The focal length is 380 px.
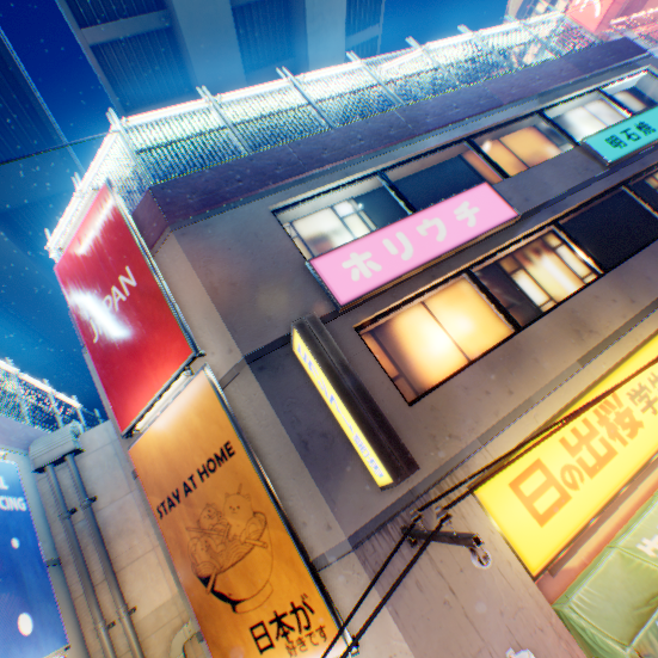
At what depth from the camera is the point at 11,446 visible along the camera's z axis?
34.1ft

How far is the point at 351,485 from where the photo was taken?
5.45 meters

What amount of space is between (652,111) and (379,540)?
1344cm

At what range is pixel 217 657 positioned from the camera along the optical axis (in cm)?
618

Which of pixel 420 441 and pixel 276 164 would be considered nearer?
pixel 420 441

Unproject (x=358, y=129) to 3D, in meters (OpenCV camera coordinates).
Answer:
(0.72, -4.69, 8.77)

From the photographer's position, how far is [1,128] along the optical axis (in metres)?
16.7

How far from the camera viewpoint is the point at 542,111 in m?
10.1

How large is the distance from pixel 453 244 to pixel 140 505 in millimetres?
10371

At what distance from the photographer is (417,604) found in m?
4.90

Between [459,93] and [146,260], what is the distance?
8861mm

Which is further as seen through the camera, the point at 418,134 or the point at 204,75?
the point at 204,75

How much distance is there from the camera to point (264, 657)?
5.67 metres

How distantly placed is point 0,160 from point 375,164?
61.5 feet

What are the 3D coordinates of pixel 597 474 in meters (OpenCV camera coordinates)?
(4.25, 2.29, 5.91)

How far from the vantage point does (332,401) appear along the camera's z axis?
5.55 meters

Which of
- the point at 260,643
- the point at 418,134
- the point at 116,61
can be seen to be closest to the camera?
the point at 260,643

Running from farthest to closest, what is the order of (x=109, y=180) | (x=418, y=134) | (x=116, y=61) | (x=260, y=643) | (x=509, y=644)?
(x=116, y=61) → (x=418, y=134) → (x=109, y=180) → (x=260, y=643) → (x=509, y=644)

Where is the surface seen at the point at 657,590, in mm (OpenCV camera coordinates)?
(4155, 3290, 4743)

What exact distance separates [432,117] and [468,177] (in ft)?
5.65

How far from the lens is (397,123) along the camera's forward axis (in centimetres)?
900

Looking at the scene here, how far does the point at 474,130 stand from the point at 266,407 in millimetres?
8364
